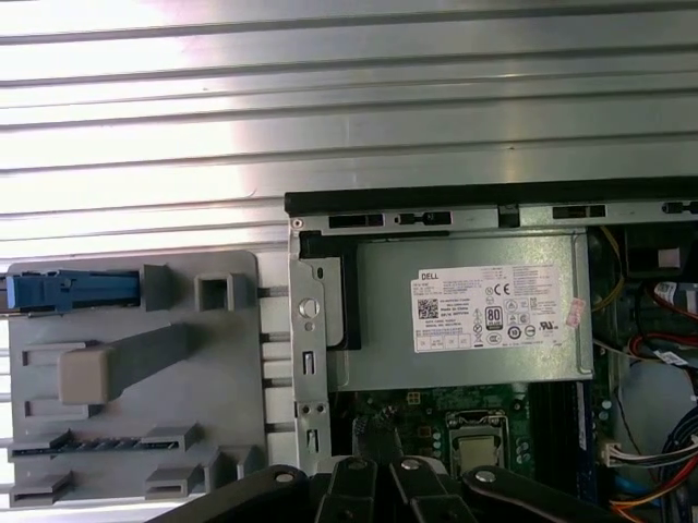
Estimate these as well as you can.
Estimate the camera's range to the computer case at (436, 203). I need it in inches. I'd say 8.3 in.
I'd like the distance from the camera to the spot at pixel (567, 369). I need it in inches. 8.7 in, roughly.
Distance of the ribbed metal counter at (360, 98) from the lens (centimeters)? It's roughly 38.3 cm from the lens.
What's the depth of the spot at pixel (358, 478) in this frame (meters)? Close to 0.103 m.
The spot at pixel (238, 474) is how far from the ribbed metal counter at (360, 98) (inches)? Straight line: 13.0 in.
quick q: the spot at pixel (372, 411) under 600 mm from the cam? Yes
